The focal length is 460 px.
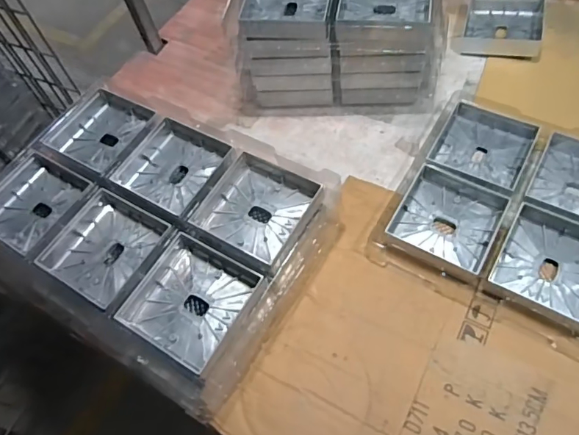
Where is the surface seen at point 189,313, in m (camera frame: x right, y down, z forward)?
(-0.126, 0.122, 0.578)

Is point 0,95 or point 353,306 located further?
point 0,95

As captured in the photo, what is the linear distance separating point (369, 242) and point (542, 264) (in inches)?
9.29

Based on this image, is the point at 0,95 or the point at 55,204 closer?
the point at 55,204

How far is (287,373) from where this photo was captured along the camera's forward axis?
60.4 centimetres

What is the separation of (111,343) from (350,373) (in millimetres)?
312

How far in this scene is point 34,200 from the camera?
2.295 feet

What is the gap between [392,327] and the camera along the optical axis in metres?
0.615

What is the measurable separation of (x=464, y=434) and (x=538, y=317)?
184 millimetres

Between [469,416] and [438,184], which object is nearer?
[469,416]

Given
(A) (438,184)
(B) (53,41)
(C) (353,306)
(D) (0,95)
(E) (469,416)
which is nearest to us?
(E) (469,416)

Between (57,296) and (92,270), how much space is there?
55 mm

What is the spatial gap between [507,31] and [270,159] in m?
0.594

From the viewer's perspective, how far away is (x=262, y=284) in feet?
1.819

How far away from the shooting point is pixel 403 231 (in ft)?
2.200

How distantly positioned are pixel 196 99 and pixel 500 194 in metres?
0.574

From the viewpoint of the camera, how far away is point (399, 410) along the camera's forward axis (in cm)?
56.6

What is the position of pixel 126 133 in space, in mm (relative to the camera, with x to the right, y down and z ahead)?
(-267, -138, 747)

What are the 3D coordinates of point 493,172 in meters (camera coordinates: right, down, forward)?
(0.323, -0.071, 0.721)

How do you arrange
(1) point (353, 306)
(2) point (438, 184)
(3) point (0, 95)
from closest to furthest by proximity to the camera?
(1) point (353, 306)
(2) point (438, 184)
(3) point (0, 95)

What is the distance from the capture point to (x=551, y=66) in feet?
3.004

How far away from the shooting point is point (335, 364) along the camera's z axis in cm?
59.9

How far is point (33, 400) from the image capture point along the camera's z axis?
1.269 metres
